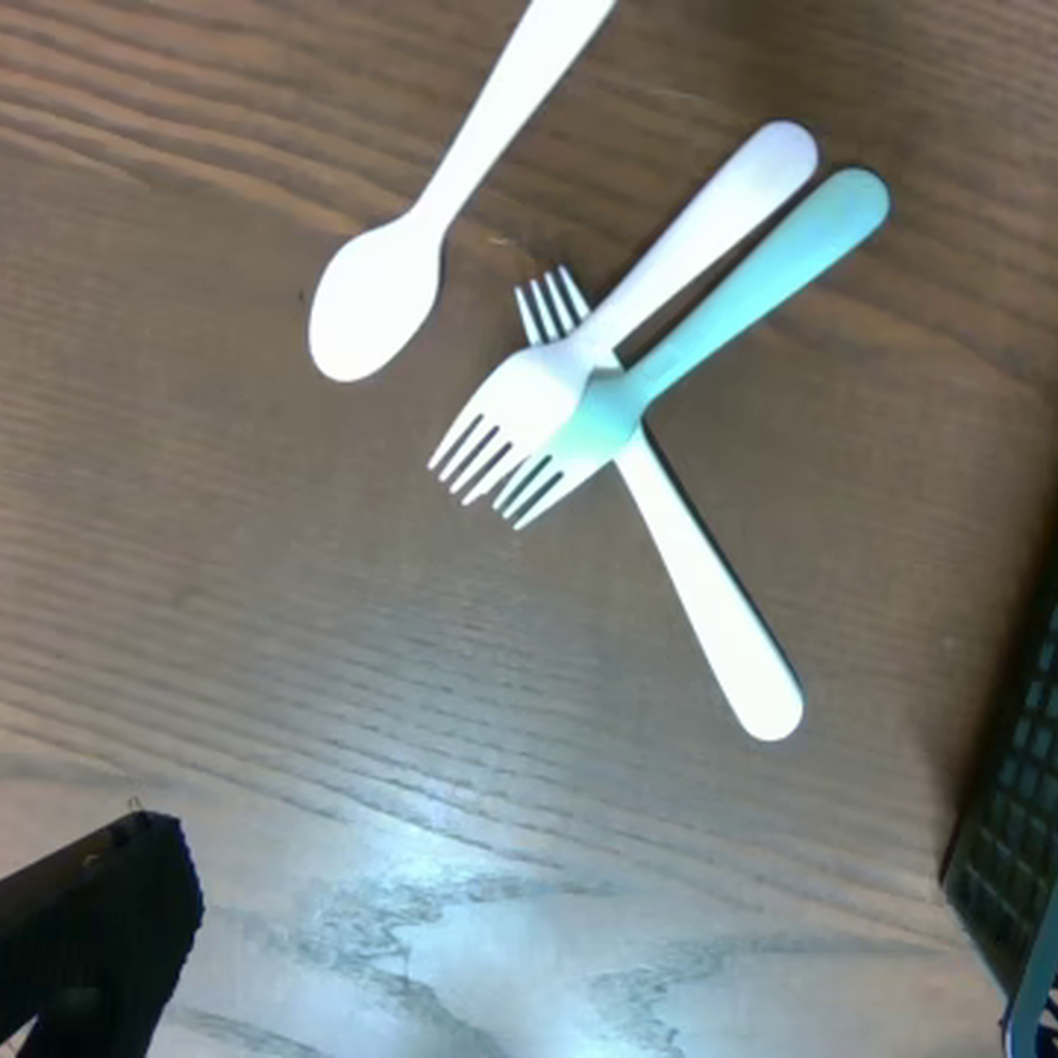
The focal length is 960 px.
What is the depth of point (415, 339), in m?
0.299
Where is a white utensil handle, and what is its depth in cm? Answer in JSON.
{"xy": [742, 648], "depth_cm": 30.5}
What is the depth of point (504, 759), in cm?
30.2
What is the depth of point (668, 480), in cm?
30.2
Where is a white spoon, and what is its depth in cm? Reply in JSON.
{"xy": [374, 295], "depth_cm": 29.5}
